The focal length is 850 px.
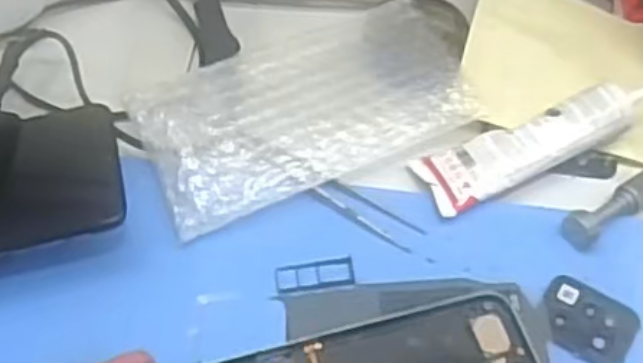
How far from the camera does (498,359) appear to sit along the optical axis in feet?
1.078

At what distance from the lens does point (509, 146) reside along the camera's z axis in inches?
16.92

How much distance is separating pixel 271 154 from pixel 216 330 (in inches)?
3.58

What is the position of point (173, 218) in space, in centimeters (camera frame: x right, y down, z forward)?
(-7.2, 1.8, 41.5)

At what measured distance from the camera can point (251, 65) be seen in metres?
0.458

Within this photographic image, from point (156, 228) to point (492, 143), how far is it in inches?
6.88

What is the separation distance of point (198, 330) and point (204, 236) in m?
0.047

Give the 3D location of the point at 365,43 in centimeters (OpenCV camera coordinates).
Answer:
(2.4, -7.6, 46.6)

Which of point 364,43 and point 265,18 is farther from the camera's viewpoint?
point 265,18

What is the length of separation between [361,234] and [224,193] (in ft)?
0.228

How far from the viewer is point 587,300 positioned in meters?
0.391

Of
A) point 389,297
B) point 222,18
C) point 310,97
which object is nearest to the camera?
point 389,297

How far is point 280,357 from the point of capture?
0.335 meters

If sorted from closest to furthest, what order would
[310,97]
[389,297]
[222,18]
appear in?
[389,297] < [310,97] < [222,18]

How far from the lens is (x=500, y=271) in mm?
400

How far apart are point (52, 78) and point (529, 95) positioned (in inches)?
10.83

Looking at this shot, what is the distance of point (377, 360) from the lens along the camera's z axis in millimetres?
375

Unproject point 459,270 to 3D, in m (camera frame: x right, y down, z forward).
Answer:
(0.065, 0.042, 0.402)

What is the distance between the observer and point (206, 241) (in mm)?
411

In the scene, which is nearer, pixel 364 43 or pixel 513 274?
pixel 513 274

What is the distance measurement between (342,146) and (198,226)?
8.2cm

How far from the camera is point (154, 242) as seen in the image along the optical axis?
0.409m

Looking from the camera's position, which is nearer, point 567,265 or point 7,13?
point 567,265
